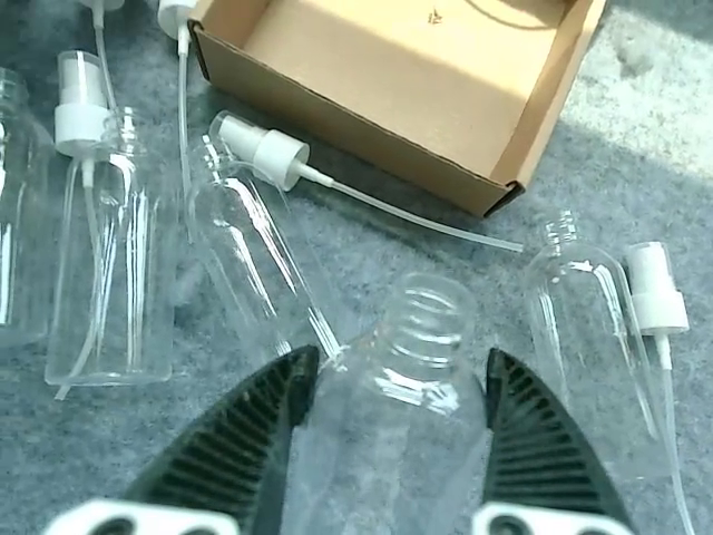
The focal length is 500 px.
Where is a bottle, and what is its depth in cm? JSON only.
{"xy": [595, 365], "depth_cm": 23.4}
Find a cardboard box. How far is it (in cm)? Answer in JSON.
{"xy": [443, 91], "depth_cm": 25.7}
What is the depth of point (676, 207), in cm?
26.0
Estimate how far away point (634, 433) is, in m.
0.228
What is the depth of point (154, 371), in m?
0.209
